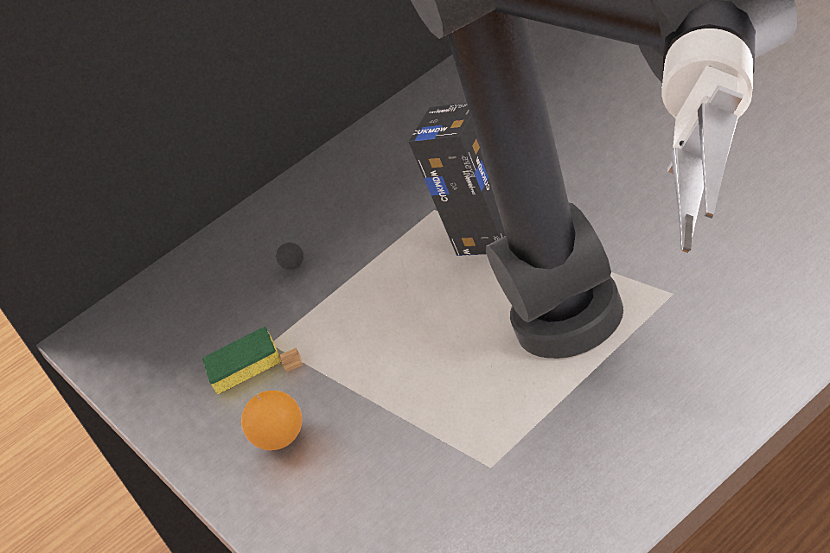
The picture puts the block at (290, 359) at a depth of 1.59 meters.
Measured in 3D, the distance from the block at (290, 359) to the sponge at (241, 360) is 0.07 meters.
The estimated depth of the sponge at (241, 360) from the camera is 1.61 meters.
In this image, the depth of the box at (457, 178) is roughly 1.57 meters.
The depth of the ball at (290, 256) is 1.75 meters.
